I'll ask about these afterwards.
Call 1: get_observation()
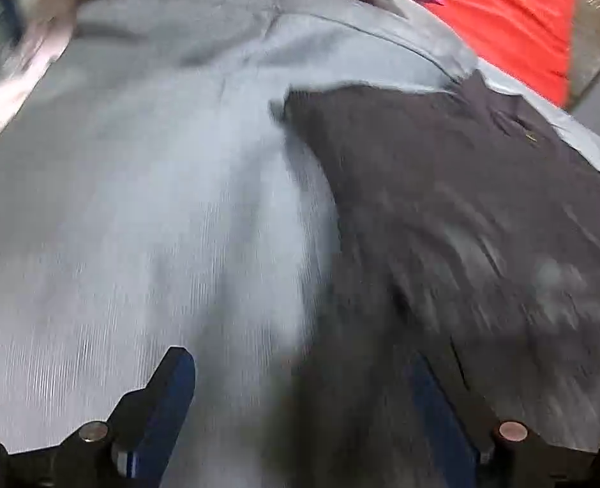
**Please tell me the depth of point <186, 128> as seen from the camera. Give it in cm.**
26.1 centimeters

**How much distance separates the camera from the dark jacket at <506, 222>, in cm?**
22.6 centimeters

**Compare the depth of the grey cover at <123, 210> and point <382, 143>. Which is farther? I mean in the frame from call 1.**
point <382, 143>

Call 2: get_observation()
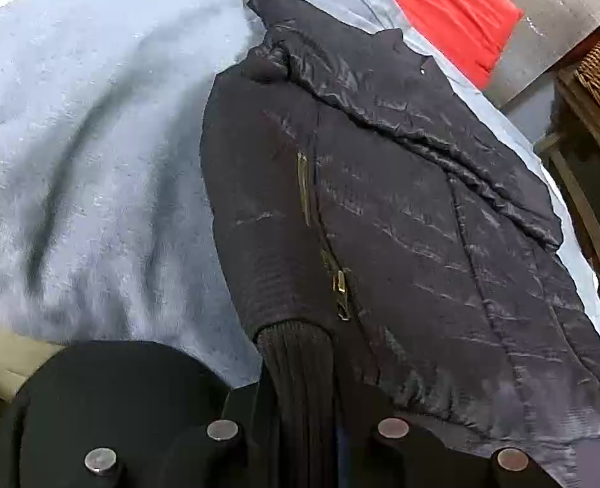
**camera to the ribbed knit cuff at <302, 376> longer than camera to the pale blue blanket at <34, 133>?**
no

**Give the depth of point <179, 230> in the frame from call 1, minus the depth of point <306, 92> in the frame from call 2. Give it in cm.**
-12.0 centimeters

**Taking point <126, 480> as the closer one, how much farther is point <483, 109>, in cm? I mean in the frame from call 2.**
70.9 centimeters

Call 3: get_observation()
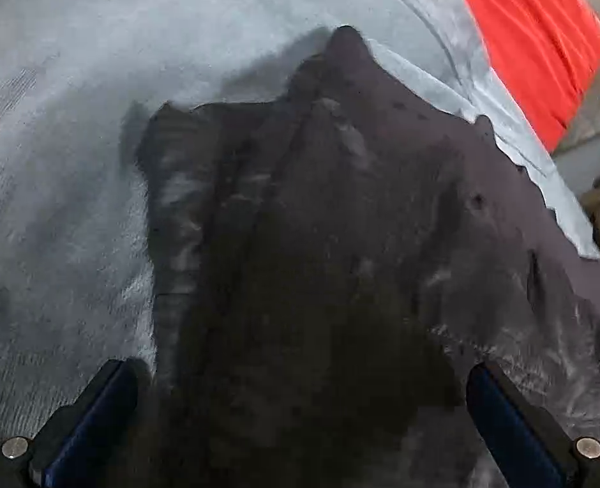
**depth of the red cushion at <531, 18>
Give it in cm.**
50.7 centimeters

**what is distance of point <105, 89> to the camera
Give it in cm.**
12.6 centimeters

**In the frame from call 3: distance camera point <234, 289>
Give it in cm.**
10.8 centimeters

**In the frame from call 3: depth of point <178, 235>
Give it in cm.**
11.4 centimeters

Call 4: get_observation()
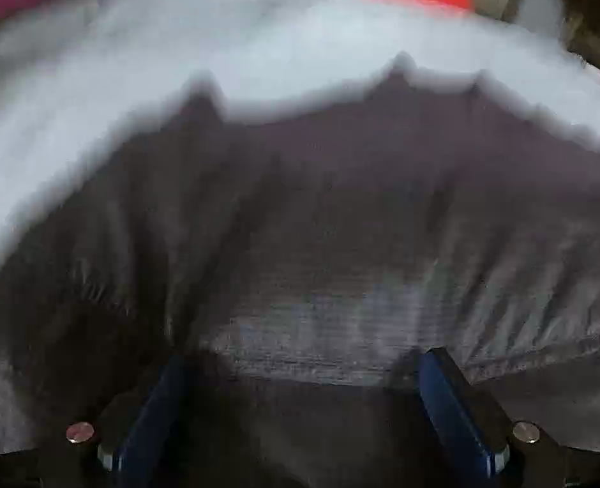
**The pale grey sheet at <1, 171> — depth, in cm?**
23.6 centimeters

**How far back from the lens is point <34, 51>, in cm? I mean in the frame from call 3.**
11.3 centimeters

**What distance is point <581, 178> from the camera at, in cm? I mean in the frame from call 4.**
20.2 centimeters

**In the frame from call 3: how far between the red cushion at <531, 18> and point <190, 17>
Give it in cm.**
63.0 centimeters

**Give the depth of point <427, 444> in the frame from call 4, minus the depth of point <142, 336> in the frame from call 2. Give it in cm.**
-7.4 centimeters

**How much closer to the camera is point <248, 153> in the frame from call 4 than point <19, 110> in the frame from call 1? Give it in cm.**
6.6 centimeters

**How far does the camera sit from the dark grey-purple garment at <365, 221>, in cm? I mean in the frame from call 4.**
15.9 centimeters

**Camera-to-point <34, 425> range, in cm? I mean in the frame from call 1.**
13.0 centimeters

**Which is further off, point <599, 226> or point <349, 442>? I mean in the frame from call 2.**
point <599, 226>

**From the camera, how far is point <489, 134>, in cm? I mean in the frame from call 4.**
21.6 centimeters

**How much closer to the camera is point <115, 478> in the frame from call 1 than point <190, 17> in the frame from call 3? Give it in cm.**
10.2 centimeters

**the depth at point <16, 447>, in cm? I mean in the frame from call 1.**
12.1 centimeters

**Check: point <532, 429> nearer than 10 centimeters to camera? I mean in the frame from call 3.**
yes

